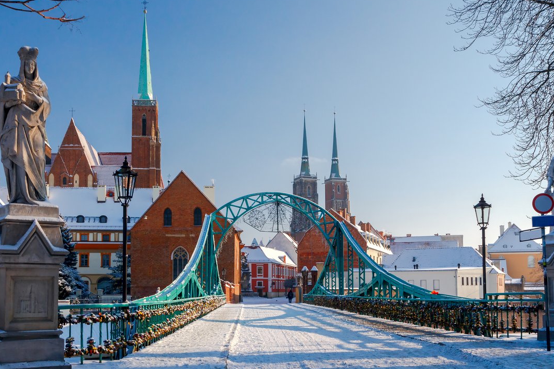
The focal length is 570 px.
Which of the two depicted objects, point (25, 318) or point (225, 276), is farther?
point (225, 276)

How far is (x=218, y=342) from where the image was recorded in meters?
11.1

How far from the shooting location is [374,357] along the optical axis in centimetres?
905

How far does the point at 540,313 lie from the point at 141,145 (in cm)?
7004

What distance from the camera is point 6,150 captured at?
706 cm

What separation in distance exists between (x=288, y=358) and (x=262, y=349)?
1338mm

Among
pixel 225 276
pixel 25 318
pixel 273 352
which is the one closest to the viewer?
pixel 25 318

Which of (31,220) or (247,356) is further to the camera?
(247,356)

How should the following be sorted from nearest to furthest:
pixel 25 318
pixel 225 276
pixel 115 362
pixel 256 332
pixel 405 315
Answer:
pixel 25 318
pixel 115 362
pixel 256 332
pixel 405 315
pixel 225 276

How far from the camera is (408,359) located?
872 cm

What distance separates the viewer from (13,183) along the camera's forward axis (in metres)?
7.15

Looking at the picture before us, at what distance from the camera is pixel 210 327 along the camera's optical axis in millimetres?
15433

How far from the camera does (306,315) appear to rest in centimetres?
2229

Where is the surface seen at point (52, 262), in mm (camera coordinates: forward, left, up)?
(7025, 2768, -964)

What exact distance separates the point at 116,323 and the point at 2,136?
3.49m

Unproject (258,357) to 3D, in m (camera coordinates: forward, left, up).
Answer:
(9.15, 0.31, -2.80)

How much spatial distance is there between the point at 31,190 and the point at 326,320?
12850 mm

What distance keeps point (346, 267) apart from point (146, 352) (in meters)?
62.9

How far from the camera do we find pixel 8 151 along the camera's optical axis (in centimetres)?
706

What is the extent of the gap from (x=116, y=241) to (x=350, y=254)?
107ft

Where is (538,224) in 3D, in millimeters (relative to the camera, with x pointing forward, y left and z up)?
(10105, -4645, -708)

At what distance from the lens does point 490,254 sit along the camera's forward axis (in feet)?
254

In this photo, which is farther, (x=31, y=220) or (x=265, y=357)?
(x=265, y=357)
